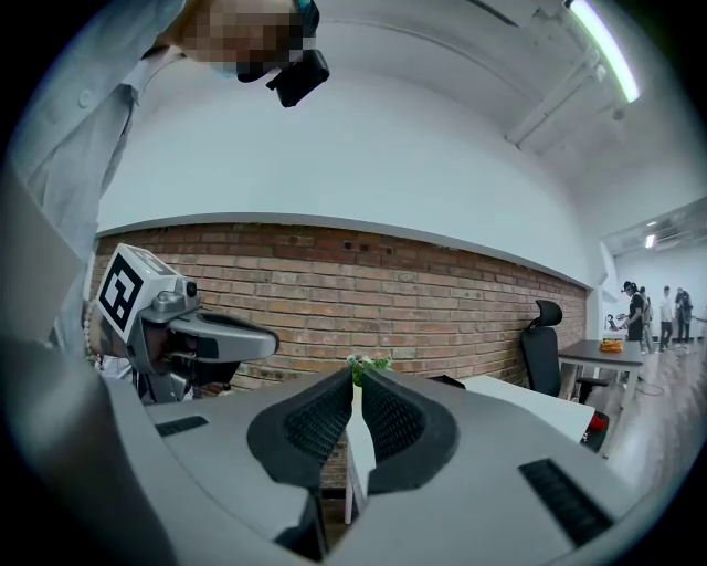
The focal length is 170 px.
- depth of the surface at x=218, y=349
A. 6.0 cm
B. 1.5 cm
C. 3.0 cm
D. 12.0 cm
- D
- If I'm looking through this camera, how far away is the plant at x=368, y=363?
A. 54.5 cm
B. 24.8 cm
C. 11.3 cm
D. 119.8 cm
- A
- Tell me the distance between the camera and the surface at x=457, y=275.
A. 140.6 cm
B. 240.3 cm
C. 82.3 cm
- C
